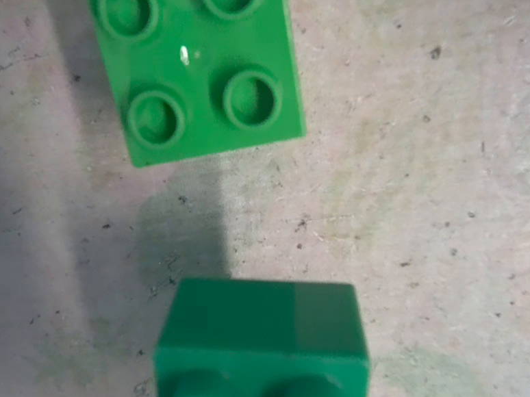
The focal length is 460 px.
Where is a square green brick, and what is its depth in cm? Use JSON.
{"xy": [188, 2], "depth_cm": 7.0}
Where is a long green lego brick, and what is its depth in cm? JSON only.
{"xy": [261, 355], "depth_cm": 6.8}
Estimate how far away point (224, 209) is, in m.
0.122
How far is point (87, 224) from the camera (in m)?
0.126
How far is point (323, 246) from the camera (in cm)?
12.3
